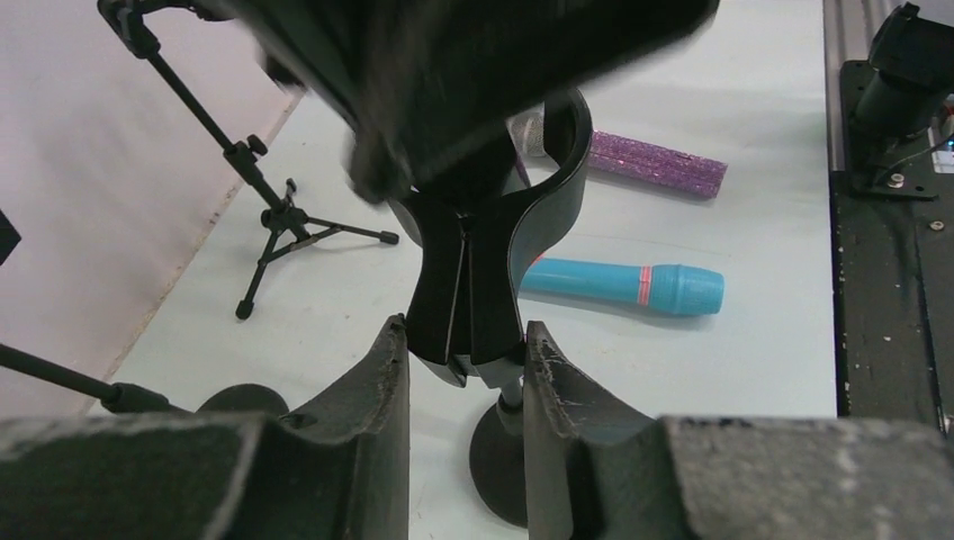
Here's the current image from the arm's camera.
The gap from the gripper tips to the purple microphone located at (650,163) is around 16.8 inches.
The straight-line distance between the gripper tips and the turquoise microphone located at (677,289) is 12.6 inches.
